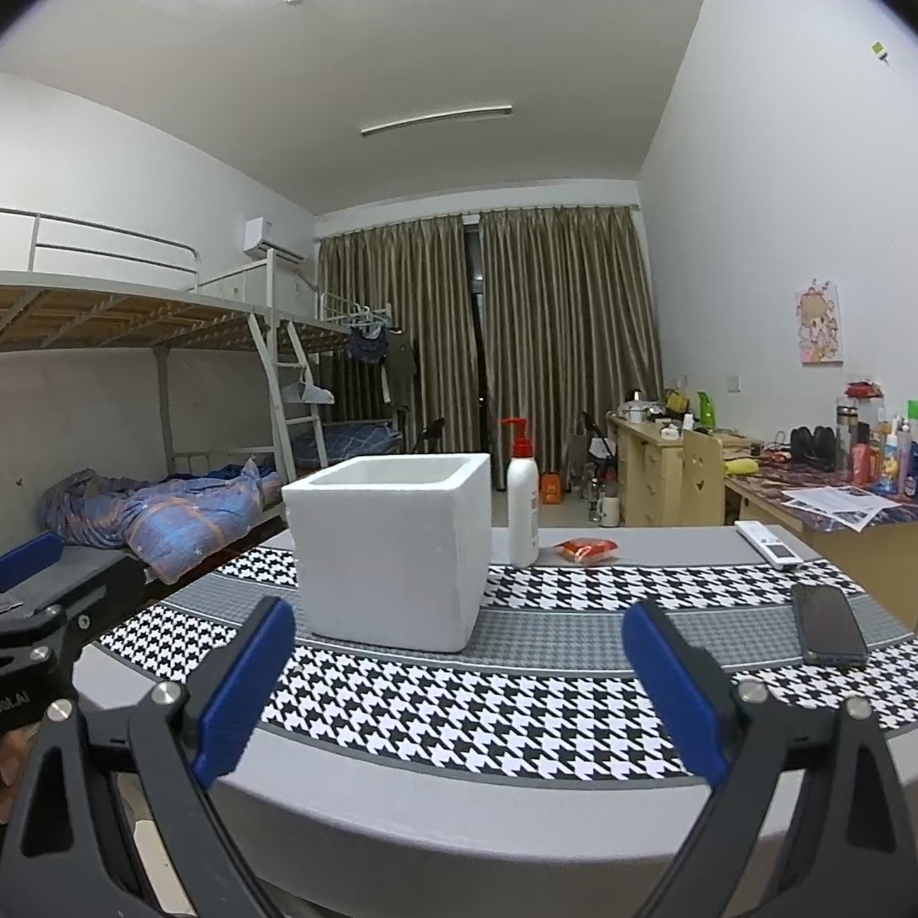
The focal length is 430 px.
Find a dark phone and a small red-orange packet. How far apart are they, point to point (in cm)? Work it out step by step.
Dark phone: at (815, 610), depth ≈ 33.0 cm
Small red-orange packet: at (576, 549), depth ≈ 57.0 cm
Gap across the image ≈ 22.6 cm
Depth gap = 57.0 − 33.0 = 24.0 cm
Distance = √(gap across the image² + depth gap²) = √(22.6² + 24.0²) = 33.0 cm
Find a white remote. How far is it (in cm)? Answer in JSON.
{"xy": [780, 556], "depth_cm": 46.6}
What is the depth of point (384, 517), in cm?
36.2
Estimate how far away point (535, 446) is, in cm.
397.4
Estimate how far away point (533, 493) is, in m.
0.557
